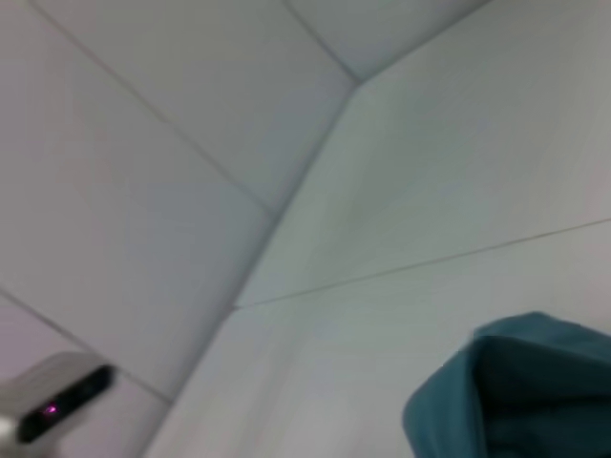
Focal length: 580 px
What's the range from the camera to the surface at (39,172)? In centimetres, please. Answer: About 85.8 cm.
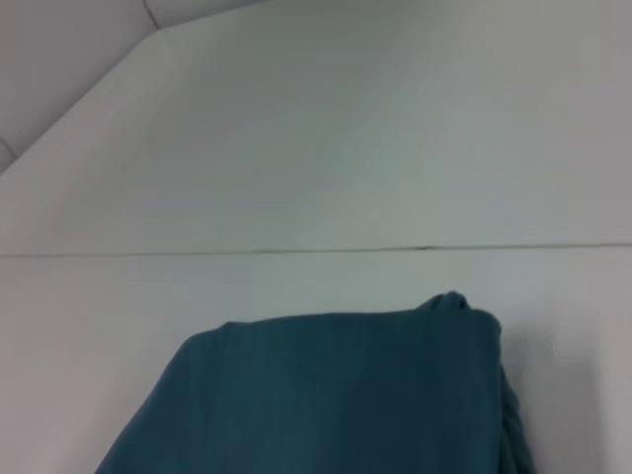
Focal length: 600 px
What's the range from the camera to the surface at (183,213)? In centimetres, please. Answer: About 58.2 cm.
